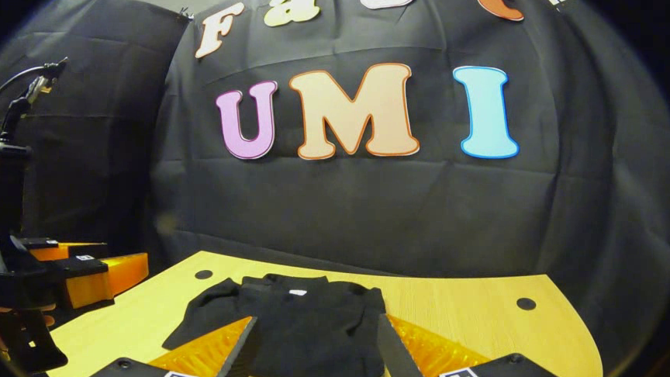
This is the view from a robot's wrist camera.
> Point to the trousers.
Trousers not found.
> Estimate the camera's range to the spot at pixel (367, 171). Report lengths in cm.
69.7 centimetres.
> Depth of the spot at pixel (517, 178) from the viewer? Report lengths in cm.
54.7 centimetres.
> For this image, is the camera closer to the spot at pixel (489, 133) or not, when compared with the garment seen at (303, 338)?
No.
